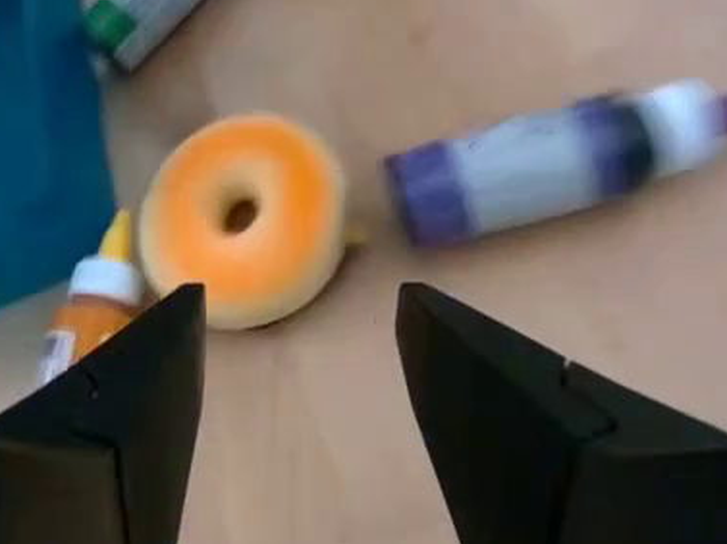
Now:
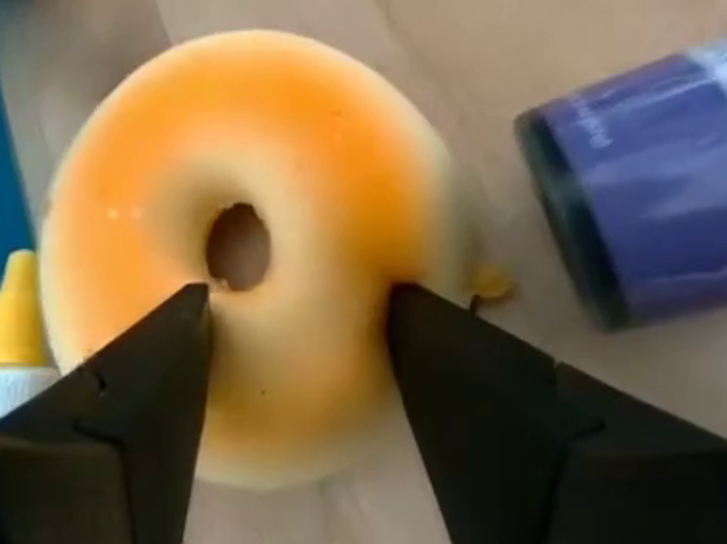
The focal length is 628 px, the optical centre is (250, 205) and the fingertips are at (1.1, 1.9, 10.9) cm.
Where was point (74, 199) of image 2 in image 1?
[163, 188]
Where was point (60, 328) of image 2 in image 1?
[148, 249]
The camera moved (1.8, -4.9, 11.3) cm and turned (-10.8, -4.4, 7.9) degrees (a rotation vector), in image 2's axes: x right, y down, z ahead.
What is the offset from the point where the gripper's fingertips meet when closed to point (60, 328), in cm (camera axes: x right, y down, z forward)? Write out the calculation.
In image 1: (148, 249)
Lens distortion: small
Corrected for the turn = (148, 249) rotated by (10.8, 4.4, -7.9) degrees = (196, 141)
Shift in y = 141 − 328 = -187 px
Pixels from centre = 141 − 205 = -64 px
Depth = (focal length × move down − pixels from centre × move ahead) / shift = (628 × (-4.9) − (-64) × 11.3) / (-187) = (-3077.2 − (-723.2)) / (-187) = -2354 / (-187) = 12.6 cm
Right of the camera = (x − centre x) × depth / focal length = (60 − 250) × 12.6 / 628 = -3.8 cm
Down from the camera = (y − centre y) × depth / focal length = (328 − 205) × 12.6 / 628 = 2.5 cm
From the fingertips = (right, down, depth) − fingertips = (-3.8, 2.5, 12.6) − (1.1, 1.9, 10.9) = (-4.9, 0.6, 1.7) cm
Between the fingers? maybe
